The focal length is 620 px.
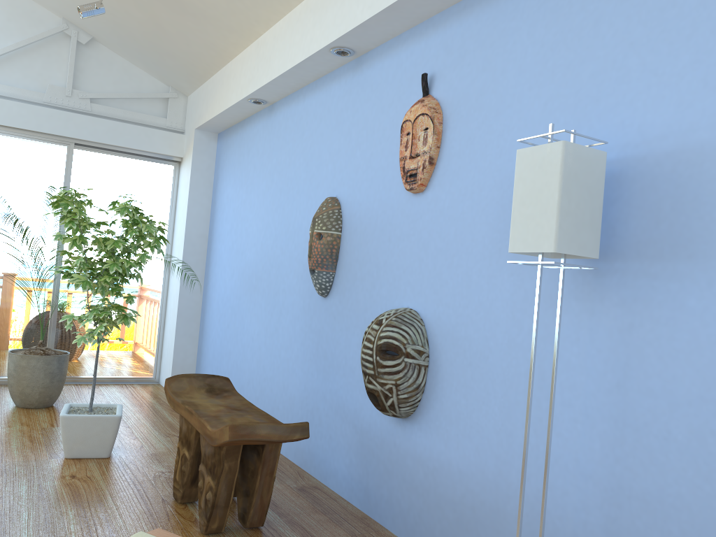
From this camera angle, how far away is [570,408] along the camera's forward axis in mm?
1861

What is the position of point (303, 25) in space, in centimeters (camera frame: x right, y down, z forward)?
(-30, -132, 338)

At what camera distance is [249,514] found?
8.04 ft

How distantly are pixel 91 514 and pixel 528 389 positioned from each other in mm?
1853

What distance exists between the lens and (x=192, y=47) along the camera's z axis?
4528 millimetres

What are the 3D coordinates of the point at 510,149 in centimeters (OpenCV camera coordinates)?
(54, -42, 218)

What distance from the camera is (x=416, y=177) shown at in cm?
261

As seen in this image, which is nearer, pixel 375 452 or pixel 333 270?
pixel 375 452

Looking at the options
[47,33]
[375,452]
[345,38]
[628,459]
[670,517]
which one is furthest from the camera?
[47,33]

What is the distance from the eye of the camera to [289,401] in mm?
3584

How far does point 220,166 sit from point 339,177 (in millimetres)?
2160

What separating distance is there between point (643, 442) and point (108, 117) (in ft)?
16.0

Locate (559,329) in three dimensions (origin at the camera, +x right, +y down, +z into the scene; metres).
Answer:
(0.58, 0.18, 1.78)

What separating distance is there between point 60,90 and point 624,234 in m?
4.71

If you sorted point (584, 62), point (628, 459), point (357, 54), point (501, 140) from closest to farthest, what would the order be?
point (628, 459)
point (584, 62)
point (501, 140)
point (357, 54)

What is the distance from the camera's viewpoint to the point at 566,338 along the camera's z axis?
6.23ft

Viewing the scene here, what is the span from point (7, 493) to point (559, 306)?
2407mm

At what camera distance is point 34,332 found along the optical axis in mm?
4960

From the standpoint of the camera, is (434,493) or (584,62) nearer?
(584,62)

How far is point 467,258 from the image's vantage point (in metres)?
2.33

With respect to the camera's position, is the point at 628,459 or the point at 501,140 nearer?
the point at 628,459

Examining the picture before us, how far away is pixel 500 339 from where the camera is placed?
2.14 metres

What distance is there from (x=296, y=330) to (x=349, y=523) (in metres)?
1.23
